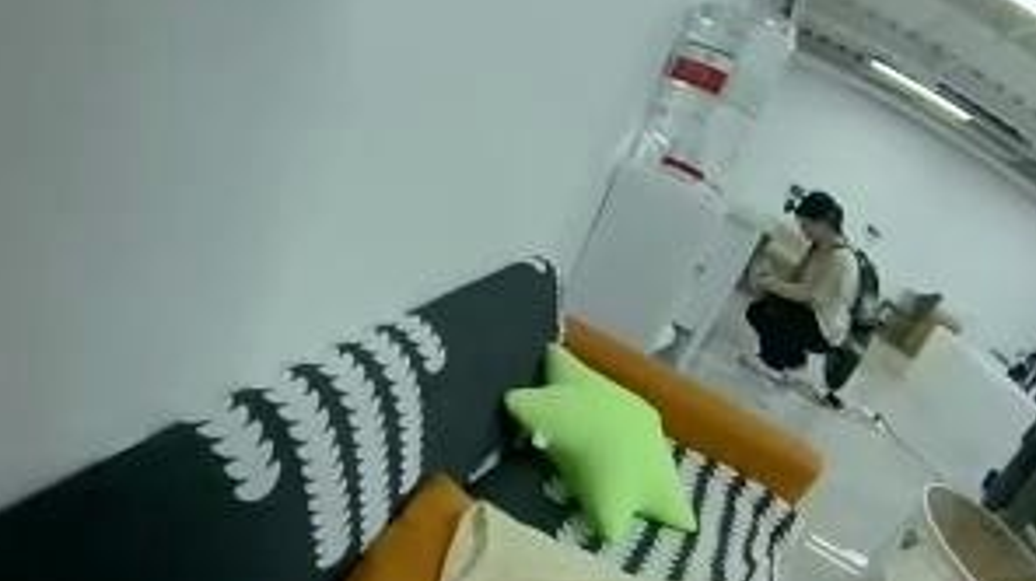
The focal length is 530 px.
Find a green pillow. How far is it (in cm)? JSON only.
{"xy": [596, 432], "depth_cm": 79.0}
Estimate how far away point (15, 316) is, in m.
0.22
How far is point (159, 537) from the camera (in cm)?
31.2
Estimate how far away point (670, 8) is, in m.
0.95
